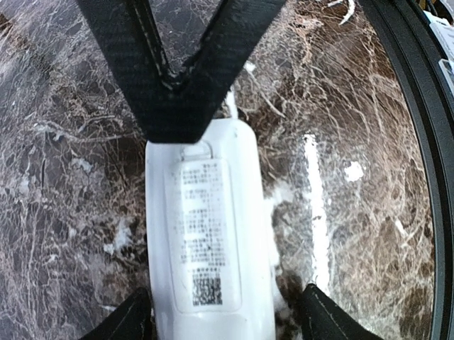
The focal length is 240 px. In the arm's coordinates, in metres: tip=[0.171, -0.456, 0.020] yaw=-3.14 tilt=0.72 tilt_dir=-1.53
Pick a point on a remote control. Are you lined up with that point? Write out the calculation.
Remote control: pixel (206, 234)
Where the gripper would land if lowered vertically: (226, 299)
Gap right in the picture ≈ -0.006 m
Gap up in the picture ≈ 0.028 m
Picture right, in the arm's axes = (cos(yaw), sin(yaw)) = (cos(-3.14), sin(-3.14)) = (-1.000, -0.002)
Picture up, in the arm's axes = (-sin(yaw), cos(yaw)) = (0.002, -1.000)
Move = gap right × picture right + gap up × picture up = -0.006 × (-1.000, -0.002) + 0.028 × (0.002, -1.000) = (0.006, -0.028) m
New position = tip + move = (0.171, -0.456) + (0.006, -0.028) = (0.177, -0.484) m
Length of the move = √(0.006² + (-0.028)²) = 0.029 m
Lined up (within 0.02 m)? 0.029 ≥ 0.02, so no
